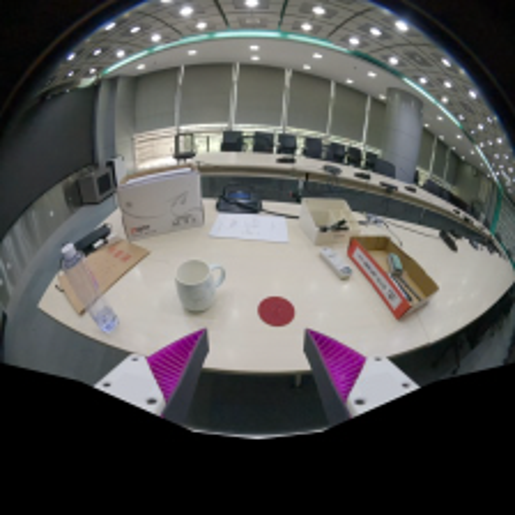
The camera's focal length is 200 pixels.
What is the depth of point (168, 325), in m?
0.411
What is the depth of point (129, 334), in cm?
36.9
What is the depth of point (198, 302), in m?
0.420
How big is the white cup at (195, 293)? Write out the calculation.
Real span: about 11.1 cm
Edges: (191, 310), (203, 263)
Span in the image = sqrt((203 - 191)^2 + (310 - 263)^2) = 49 px
